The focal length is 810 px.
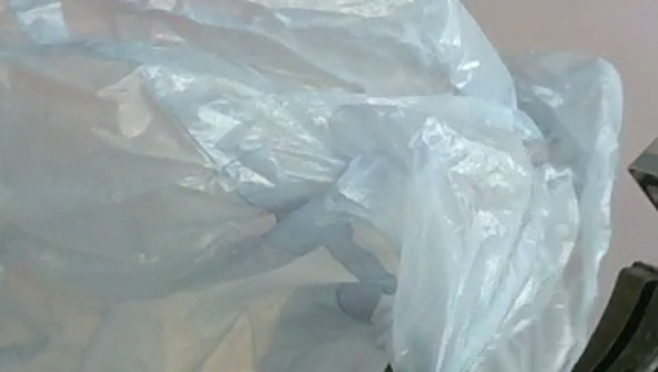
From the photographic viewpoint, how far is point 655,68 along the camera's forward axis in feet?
2.45

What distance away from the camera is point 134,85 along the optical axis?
0.542 ft

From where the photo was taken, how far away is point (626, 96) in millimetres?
770

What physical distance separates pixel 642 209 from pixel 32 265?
727 mm

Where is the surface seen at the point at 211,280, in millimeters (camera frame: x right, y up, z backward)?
(-23, -20, -168)

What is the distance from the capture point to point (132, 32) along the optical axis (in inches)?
6.75

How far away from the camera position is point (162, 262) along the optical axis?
0.17 m

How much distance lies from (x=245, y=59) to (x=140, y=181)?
0.03m

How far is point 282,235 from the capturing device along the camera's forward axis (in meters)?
0.16

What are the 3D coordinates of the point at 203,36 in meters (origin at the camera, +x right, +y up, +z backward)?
(-0.024, 0.030, -0.171)

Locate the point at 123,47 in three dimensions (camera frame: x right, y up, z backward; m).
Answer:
(-0.040, 0.027, -0.170)

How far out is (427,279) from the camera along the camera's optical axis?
13.3 cm

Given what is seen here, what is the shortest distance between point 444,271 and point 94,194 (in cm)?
7.4

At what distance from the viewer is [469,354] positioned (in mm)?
131

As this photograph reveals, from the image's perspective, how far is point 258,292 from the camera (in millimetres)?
167

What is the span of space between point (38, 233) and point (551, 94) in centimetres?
11.4
